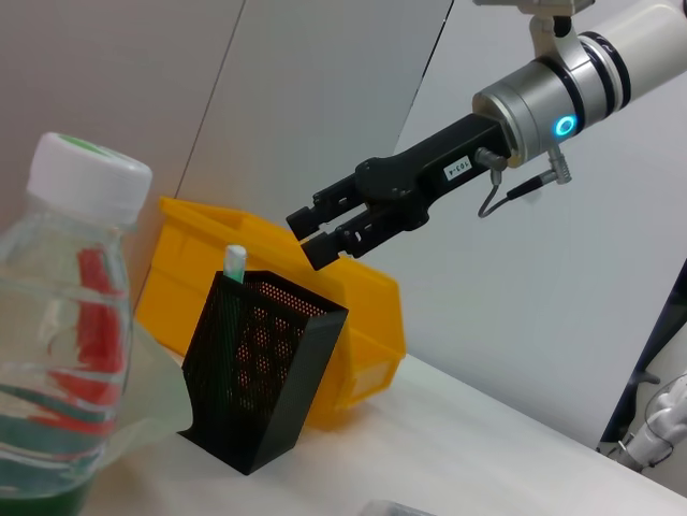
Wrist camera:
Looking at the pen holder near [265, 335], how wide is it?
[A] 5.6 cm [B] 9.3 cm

[B]

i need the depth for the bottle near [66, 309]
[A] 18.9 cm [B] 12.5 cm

[A]

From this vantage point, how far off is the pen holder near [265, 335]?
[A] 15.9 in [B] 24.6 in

[A]

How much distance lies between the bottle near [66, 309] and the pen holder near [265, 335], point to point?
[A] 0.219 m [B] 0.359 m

[A]

